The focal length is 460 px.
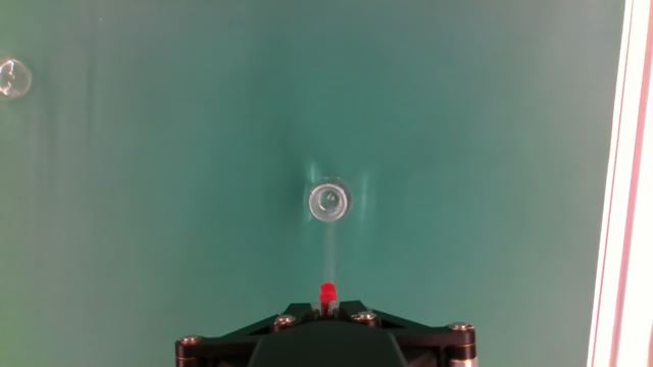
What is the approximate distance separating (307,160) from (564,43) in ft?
0.99

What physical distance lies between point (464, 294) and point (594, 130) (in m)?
0.22

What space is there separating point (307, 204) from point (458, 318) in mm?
212

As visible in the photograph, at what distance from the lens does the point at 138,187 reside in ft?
1.73

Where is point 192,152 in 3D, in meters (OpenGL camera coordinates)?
(-0.156, 0.043, -0.520)

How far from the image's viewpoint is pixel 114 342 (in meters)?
0.54

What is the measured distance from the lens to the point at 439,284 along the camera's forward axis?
51.6 centimetres

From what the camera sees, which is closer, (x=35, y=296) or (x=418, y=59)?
(x=418, y=59)

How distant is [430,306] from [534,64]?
0.937ft

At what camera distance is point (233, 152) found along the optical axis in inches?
20.39

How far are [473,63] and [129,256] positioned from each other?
1.451ft

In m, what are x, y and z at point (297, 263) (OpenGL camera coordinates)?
(-0.038, -0.084, -0.523)

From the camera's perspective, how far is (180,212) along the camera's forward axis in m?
0.53

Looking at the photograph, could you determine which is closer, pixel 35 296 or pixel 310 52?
pixel 310 52

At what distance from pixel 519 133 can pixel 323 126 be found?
212mm

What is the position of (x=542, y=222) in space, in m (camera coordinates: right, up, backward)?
(0.231, -0.036, -0.504)

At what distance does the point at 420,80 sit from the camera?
1.644 feet

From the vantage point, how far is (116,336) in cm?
54.1

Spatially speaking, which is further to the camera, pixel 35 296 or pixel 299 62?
pixel 35 296

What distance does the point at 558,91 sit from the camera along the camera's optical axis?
1.619 ft

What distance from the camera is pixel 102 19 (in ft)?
1.69
